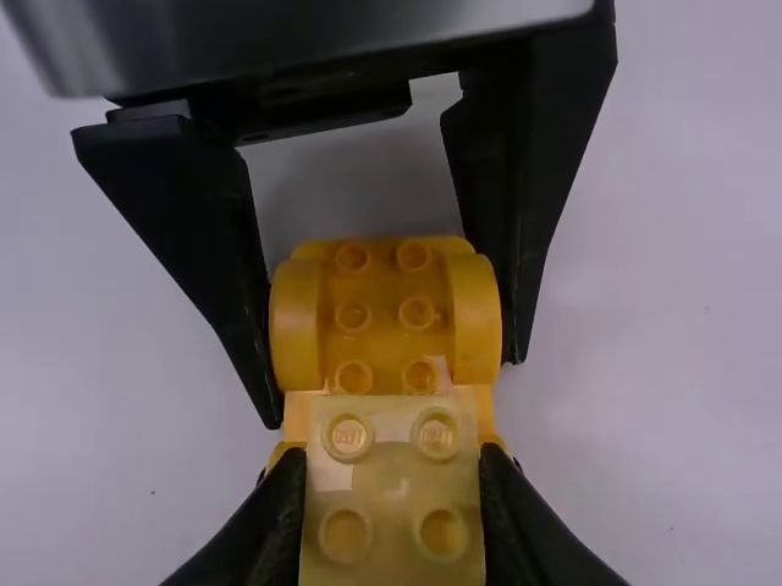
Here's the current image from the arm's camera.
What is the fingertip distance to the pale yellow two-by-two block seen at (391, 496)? The distance separating the pale yellow two-by-two block seen at (391, 496) from the fingertips is 0.7 centimetres.
